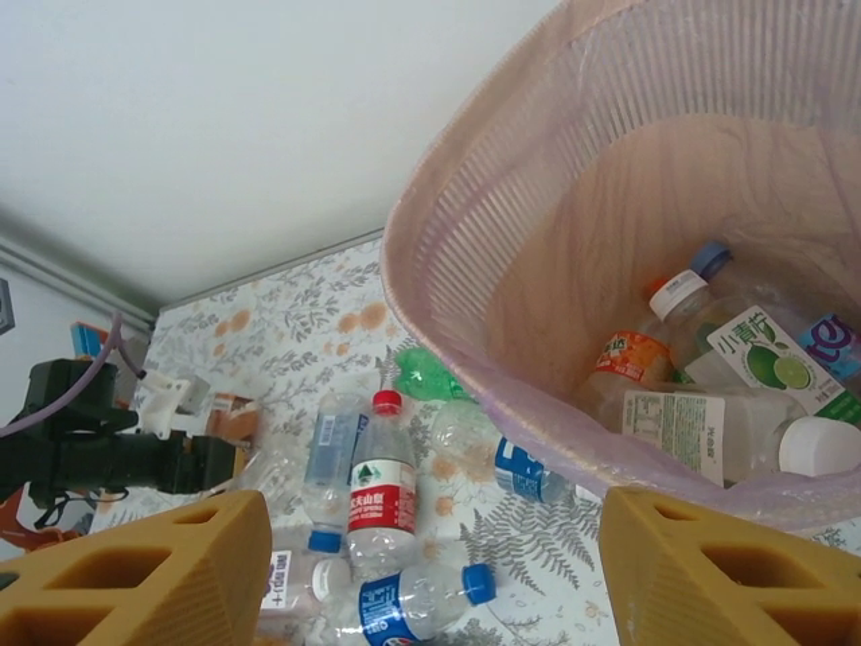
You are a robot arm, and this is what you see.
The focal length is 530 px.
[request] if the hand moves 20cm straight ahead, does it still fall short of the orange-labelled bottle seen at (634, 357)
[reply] yes
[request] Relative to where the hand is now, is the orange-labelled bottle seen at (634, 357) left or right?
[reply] right
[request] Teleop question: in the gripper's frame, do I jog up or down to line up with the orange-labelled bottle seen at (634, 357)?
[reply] down
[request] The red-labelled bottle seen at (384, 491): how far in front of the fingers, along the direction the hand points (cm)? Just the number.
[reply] 30.0
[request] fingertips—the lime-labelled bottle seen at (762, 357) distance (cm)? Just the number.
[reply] 33.5
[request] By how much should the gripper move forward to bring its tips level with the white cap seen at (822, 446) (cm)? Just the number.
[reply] 12.7
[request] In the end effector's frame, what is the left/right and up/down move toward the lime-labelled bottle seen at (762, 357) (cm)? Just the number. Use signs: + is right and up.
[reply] 21.8, -10.3
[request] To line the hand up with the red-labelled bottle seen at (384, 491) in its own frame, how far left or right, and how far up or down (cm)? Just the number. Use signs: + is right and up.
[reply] -4.5, -28.5
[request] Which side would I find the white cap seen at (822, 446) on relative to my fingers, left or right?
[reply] right
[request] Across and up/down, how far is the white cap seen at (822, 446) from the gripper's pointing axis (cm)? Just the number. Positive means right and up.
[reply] 18.4, -9.0
